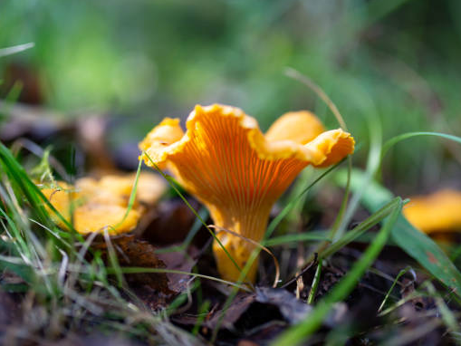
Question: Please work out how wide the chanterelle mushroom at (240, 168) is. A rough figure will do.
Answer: 5 cm

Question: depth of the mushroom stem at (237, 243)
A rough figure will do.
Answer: 13 cm

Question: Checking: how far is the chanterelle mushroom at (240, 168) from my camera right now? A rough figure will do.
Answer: 11 cm

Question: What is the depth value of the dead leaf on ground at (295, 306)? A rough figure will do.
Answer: 10 cm

